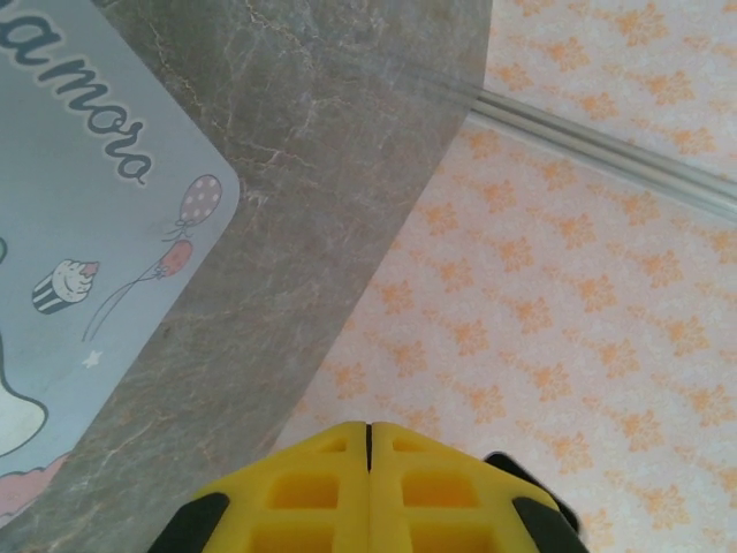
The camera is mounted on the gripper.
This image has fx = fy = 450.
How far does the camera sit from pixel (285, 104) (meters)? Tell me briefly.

0.277 metres from the camera.

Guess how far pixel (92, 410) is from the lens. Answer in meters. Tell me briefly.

Estimated at 0.139 metres.

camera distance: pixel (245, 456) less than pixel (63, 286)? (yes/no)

No.

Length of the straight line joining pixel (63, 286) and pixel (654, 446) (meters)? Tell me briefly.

roughly 0.688 metres

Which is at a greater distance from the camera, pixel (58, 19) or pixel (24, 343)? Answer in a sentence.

Pixel (24, 343) is farther.

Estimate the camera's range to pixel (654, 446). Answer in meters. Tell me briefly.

Approximately 0.581 metres.

